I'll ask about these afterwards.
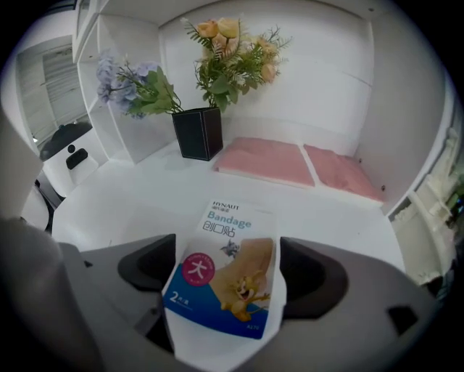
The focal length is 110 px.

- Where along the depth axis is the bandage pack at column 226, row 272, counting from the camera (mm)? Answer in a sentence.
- It's 84mm away.
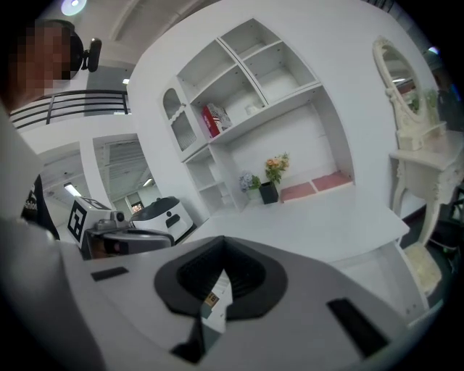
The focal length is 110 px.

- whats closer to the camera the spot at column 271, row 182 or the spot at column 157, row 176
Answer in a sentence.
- The spot at column 271, row 182 is nearer the lens.
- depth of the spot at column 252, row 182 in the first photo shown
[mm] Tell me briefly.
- 196mm.
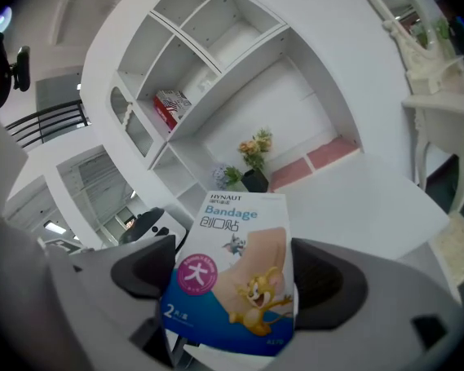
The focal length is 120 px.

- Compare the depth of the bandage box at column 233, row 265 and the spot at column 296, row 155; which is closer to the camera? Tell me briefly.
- Looks like the bandage box at column 233, row 265.
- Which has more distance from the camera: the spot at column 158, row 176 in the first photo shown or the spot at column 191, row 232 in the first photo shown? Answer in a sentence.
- The spot at column 158, row 176 in the first photo shown is further away.
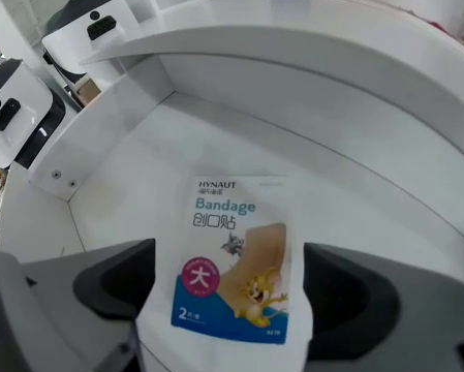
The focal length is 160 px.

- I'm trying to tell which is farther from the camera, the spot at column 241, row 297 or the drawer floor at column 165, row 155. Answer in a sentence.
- The drawer floor at column 165, row 155 sits farther back.
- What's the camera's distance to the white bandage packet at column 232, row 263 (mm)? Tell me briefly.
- Roughly 139mm.
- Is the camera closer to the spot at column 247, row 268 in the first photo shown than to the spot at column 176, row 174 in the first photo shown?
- Yes.
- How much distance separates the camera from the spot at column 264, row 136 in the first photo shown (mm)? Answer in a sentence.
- That's 330mm.
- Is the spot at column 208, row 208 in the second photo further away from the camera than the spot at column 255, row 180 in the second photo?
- Yes.
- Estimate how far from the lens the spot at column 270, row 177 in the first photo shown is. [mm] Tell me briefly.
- Close to 193mm.
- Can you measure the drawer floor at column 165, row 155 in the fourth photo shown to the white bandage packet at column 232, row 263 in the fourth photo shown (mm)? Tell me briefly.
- 158mm
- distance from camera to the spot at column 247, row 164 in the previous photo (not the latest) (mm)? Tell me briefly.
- Close to 578mm.
